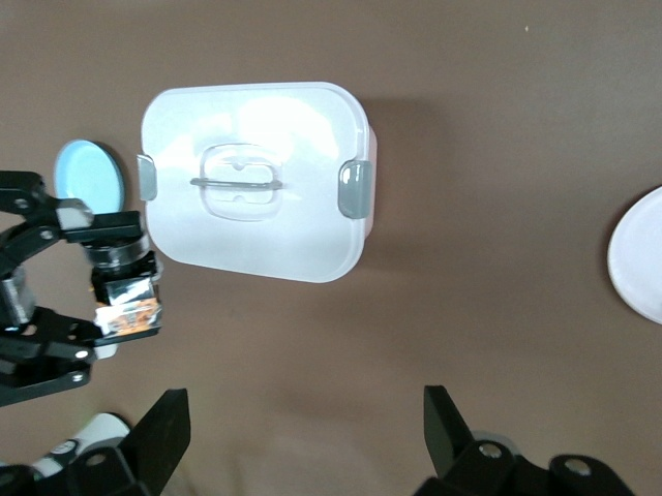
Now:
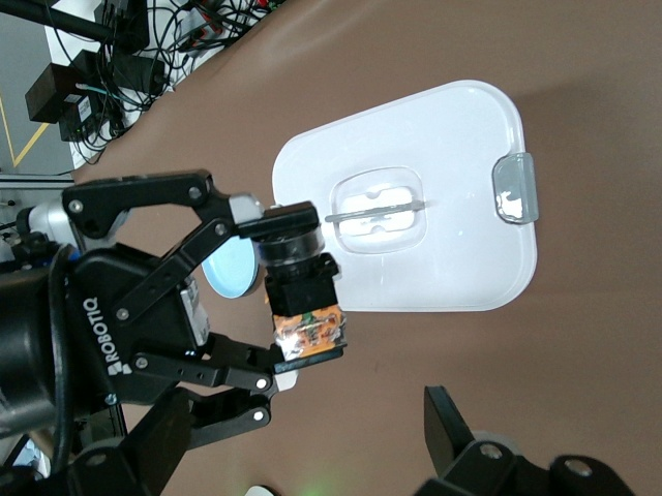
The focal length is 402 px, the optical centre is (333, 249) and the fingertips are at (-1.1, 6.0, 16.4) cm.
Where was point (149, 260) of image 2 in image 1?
out of view
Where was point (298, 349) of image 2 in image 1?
[117, 330]
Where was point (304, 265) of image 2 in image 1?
[127, 267]
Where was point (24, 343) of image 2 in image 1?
out of view
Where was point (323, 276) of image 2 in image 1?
[144, 274]
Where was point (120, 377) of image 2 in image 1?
out of view
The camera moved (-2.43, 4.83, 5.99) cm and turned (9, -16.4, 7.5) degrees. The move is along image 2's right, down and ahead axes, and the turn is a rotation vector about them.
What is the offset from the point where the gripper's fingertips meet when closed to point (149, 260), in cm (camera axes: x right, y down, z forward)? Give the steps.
In image 1: out of view, so can't triangulate
Estimated depth ≈ 17.6 cm
Right of the camera = (x - centre x) * depth / focal length = (149 - 333) * 17.6 / 402 = -8.1 cm
Down from the camera = (y - centre y) * depth / focal length = (260 - 249) * 17.6 / 402 = 0.5 cm
Offset = (right, down, depth) - fingertips = (-8.1, 0.5, 17.6) - (-1.1, 6.0, 16.4) = (-7.0, -5.5, 1.2) cm
Between the fingers? no
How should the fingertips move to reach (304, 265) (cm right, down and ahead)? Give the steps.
In image 1: (127, 267)
Lens distortion: small
Without the rotation = (127, 267) rotated by (-9, 16.4, -7.5) degrees = (261, 345)
Parallax in y = 345 - 265 = 80 px
Pixels from centre = 345 - 249 = 96 px
Depth = (focal length * move down - pixels from centre * move ahead) / parallax = (402 * 4.83 - 96 * 5.99) / 80 = (1941.66 - 575.04) / 80 = 1366.62 / 80 = 17.1 cm
Right of the camera = (x - centre x) * depth / focal length = (304 - 333) * 17.1 / 402 = -1.2 cm
Down from the camera = (y - centre y) * depth / focal length = (265 - 249) * 17.1 / 402 = 0.7 cm
Offset = (right, down, depth) - fingertips = (-1.2, 0.7, 17.1) - (-1.1, 6.0, 16.4) = (-0.1, -5.3, 0.7) cm
Between the fingers? no
